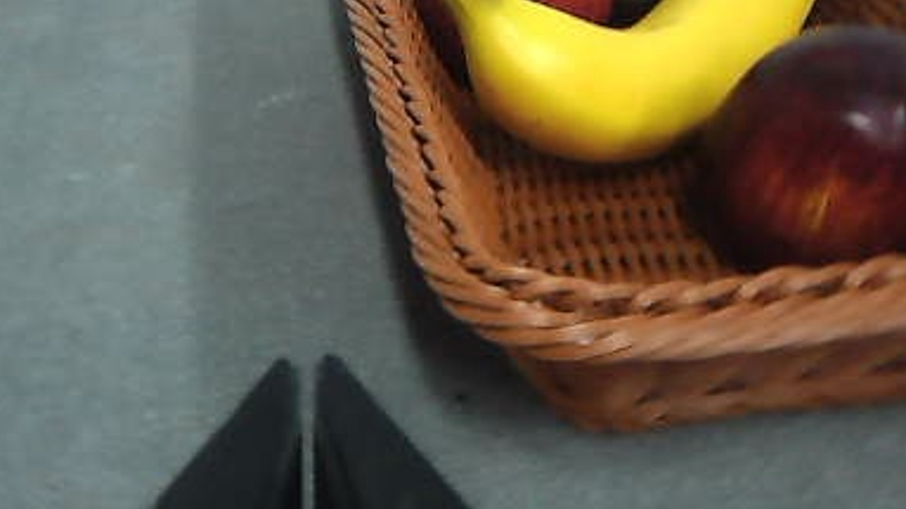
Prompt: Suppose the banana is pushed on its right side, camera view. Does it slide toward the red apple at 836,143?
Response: No

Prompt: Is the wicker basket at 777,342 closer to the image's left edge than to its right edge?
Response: No

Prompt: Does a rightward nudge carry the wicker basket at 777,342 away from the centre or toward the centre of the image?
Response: Away from the centre

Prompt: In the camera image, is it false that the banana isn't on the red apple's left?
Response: Yes

